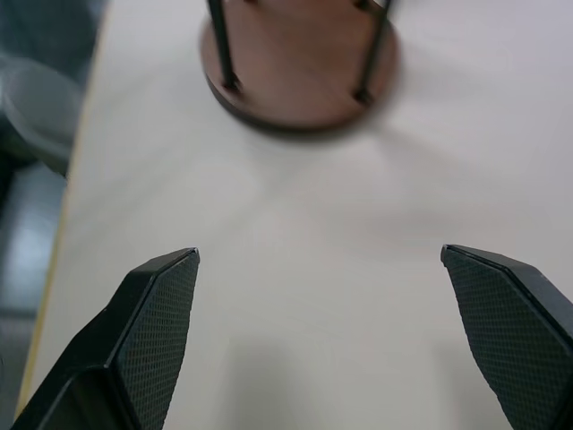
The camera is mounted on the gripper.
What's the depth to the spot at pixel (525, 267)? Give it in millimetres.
76 millimetres

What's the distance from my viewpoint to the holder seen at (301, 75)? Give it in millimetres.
181 millimetres

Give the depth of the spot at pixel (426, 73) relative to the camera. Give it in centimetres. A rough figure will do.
19 centimetres

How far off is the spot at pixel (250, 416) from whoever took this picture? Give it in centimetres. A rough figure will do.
12 centimetres

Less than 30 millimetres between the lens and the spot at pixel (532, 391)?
no

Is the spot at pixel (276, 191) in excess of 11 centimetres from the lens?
yes

